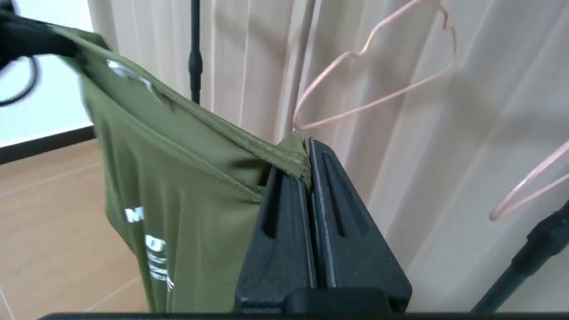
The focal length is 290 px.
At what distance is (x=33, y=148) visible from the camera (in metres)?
1.602

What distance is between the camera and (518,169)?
0.591 m

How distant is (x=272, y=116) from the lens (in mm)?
893

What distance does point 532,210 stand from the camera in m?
0.605

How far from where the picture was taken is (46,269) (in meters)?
1.026

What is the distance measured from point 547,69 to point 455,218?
0.363 metres

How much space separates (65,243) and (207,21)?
0.993 metres

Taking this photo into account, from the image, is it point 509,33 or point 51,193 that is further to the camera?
point 51,193

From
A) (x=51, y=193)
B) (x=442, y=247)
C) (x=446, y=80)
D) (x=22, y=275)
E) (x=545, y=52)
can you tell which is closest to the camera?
(x=545, y=52)

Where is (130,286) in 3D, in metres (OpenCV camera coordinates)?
(-0.536, 0.433, 1.003)

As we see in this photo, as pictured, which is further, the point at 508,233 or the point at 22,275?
the point at 22,275

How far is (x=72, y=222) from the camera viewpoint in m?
1.192

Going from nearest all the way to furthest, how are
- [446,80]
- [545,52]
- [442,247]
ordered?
[545,52], [446,80], [442,247]

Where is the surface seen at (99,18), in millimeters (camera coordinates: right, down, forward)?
(-754, -588, 1165)

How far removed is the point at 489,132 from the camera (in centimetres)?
59.2

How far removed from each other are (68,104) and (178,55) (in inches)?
42.40

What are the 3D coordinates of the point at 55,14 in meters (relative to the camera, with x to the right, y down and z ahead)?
(-1.023, -0.662, 1.277)

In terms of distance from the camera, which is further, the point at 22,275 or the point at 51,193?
the point at 51,193

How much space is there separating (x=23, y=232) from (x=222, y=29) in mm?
1120

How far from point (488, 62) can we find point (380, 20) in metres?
0.231

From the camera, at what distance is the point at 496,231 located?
0.664m

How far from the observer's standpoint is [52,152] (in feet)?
5.112

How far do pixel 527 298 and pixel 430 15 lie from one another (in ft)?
2.285
